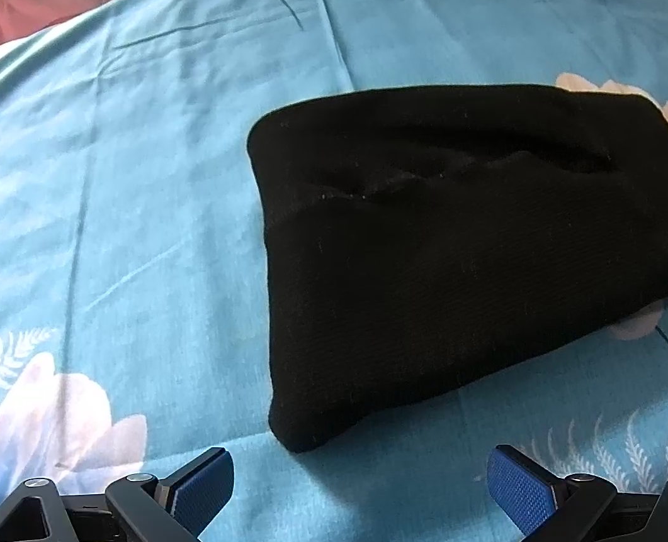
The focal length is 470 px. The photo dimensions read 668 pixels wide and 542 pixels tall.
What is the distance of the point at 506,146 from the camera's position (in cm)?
21.8

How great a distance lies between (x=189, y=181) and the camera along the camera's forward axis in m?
0.293

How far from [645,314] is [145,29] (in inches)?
18.34

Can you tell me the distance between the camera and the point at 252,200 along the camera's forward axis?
27.7 cm

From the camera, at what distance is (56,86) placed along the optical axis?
368 mm

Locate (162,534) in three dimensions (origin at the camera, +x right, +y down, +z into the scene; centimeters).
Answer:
(-3.3, 4.8, 7.3)

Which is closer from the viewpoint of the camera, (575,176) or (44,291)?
(575,176)

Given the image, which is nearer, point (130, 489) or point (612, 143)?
point (130, 489)

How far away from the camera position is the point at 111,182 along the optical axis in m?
0.303

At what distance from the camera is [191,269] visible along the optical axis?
10.10 inches

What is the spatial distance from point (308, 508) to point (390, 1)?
0.395 meters

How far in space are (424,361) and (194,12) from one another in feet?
1.310

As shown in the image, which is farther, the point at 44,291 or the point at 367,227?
the point at 44,291

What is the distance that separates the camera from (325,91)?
31.7 cm

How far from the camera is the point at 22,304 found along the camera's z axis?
0.259m

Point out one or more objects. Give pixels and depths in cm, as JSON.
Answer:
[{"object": "black pants", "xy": [471, 265], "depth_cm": 18.4}, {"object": "blue flowered bedsheet", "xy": [62, 195], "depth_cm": 30.2}]

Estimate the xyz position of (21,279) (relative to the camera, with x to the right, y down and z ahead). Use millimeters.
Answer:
(-215, -2, 269)
